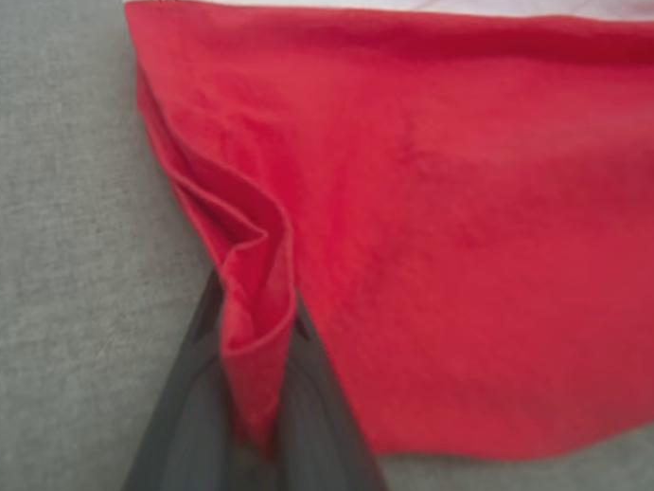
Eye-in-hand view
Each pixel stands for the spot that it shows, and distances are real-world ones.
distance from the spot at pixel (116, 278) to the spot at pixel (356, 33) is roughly 121 mm
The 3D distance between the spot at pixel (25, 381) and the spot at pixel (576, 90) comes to 193 mm.
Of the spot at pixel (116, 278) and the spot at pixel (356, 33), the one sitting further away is the spot at pixel (356, 33).
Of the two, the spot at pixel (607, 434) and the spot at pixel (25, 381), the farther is the spot at pixel (607, 434).
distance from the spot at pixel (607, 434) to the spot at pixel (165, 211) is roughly 112 mm
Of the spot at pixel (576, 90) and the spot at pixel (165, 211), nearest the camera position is the spot at pixel (165, 211).
